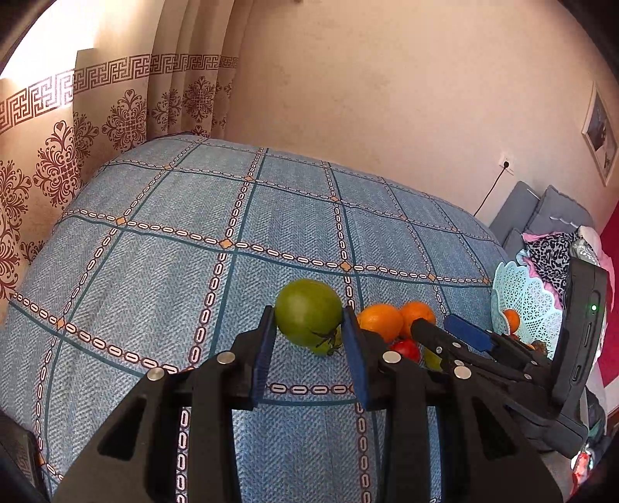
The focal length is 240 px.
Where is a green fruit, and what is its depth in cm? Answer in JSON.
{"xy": [308, 308], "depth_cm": 10.9}
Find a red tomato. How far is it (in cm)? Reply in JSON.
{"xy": [409, 348], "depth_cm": 18.1}
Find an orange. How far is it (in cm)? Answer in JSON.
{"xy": [381, 318], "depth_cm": 18.8}
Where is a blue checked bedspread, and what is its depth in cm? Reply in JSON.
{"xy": [168, 257], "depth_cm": 19.6}
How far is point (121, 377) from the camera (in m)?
0.11
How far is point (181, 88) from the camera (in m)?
0.44
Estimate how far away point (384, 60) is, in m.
0.74
